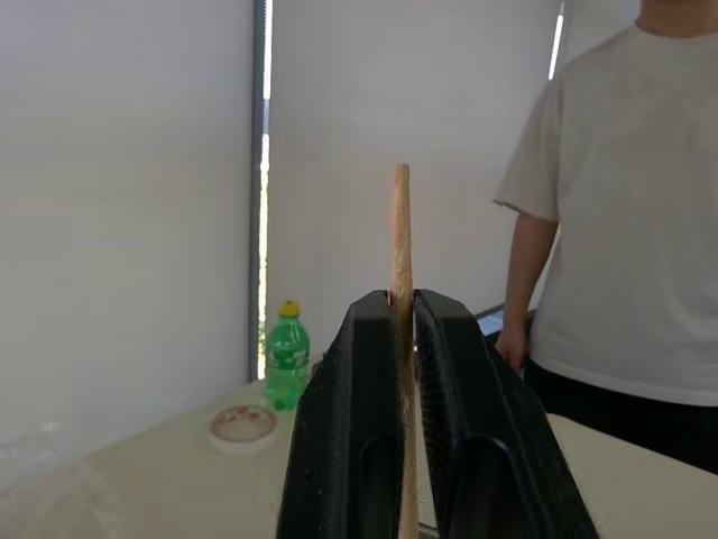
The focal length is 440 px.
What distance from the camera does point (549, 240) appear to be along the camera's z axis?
0.908 metres

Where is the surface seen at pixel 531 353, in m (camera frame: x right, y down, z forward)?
(0.374, 0.176, 0.960)

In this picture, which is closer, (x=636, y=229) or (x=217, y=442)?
(x=217, y=442)

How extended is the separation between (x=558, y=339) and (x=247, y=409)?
625mm

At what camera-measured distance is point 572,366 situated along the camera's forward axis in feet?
2.931

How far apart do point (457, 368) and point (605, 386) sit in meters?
0.959

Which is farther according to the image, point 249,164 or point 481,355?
point 249,164

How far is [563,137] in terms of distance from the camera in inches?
32.80

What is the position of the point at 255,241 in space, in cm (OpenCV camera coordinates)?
(-23.2, -6.7, 100.0)

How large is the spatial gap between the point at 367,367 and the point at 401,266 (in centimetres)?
4.2

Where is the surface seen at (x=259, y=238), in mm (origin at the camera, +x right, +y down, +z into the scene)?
(-221, -75, 997)

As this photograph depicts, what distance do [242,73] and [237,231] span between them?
12.51 inches

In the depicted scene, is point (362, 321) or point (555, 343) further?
point (555, 343)

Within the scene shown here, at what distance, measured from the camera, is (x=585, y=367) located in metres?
0.883

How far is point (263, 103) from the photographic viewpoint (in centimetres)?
87.9

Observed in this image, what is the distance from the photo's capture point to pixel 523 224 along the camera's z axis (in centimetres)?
91.2

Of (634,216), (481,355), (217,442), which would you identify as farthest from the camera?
(634,216)

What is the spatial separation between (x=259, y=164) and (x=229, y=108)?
0.414 ft

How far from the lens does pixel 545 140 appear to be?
0.850 meters

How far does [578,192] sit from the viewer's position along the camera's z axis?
2.735 feet

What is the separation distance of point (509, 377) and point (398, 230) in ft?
0.172

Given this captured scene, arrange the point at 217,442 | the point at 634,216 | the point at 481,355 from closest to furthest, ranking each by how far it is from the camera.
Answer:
the point at 481,355 → the point at 217,442 → the point at 634,216

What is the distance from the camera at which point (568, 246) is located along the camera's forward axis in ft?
2.835
